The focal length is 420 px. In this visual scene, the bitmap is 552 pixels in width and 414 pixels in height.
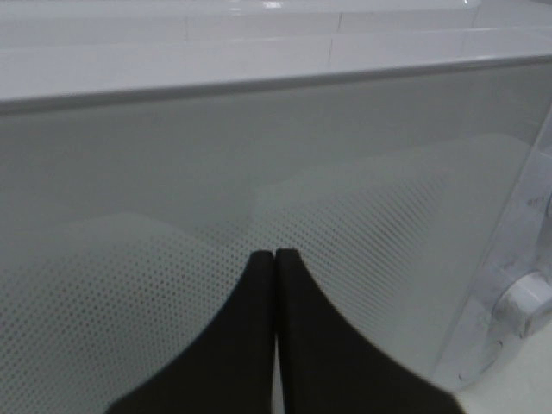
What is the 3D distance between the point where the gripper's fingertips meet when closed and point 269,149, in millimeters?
43

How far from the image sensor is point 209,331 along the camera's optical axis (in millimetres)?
80

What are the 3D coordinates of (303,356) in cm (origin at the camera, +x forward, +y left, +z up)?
(7.0, -0.5, -2.8)

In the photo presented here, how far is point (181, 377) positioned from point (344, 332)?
30 mm

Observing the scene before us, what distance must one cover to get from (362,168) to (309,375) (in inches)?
3.64

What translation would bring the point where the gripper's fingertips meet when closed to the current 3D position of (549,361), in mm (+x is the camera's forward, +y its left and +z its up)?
(229, -225, -110)

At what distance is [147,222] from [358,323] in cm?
11.2

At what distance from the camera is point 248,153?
12.2 cm

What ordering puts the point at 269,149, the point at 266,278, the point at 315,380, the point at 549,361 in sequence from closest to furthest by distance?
the point at 315,380, the point at 266,278, the point at 269,149, the point at 549,361

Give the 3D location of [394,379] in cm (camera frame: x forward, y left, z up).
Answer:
(6.2, -1.7, -2.8)

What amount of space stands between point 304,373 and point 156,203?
0.220 feet

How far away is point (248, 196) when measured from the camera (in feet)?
0.422

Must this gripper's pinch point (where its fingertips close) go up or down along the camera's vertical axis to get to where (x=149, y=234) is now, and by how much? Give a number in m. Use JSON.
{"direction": "up", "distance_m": 0.019}

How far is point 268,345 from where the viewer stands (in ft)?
0.258

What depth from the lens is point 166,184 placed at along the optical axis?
11.4 cm

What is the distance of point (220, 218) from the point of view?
0.419 ft

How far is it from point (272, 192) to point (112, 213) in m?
0.047

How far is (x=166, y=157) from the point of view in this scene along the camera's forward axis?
111mm

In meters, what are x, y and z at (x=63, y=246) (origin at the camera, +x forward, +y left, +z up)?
(0.110, 0.054, -0.015)

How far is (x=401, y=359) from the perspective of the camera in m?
0.225

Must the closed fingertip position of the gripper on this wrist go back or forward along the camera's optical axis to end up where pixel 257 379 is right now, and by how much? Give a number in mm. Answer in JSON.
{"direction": "back", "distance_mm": 57}

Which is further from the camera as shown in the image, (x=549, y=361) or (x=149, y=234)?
(x=549, y=361)

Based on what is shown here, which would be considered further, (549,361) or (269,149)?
(549,361)

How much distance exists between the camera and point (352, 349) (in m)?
0.072

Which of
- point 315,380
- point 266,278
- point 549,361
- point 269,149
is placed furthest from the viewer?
point 549,361

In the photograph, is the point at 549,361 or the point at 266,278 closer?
the point at 266,278
